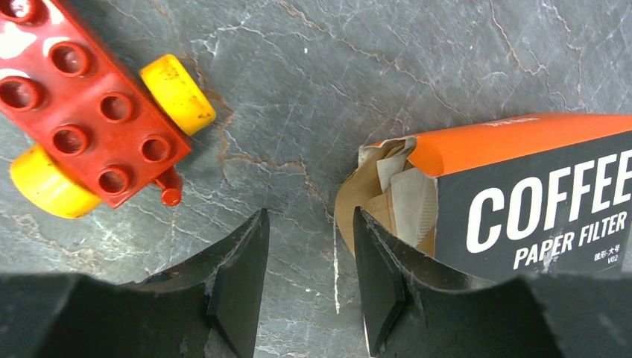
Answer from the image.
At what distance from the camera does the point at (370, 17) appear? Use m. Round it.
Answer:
0.15 m
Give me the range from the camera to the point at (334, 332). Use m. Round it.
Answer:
0.19 m
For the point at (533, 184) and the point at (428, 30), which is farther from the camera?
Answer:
The point at (428, 30)
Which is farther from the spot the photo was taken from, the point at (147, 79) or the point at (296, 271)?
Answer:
The point at (296, 271)
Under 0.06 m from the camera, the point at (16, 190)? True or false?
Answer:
False
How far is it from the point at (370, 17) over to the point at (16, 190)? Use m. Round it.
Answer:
0.16 m
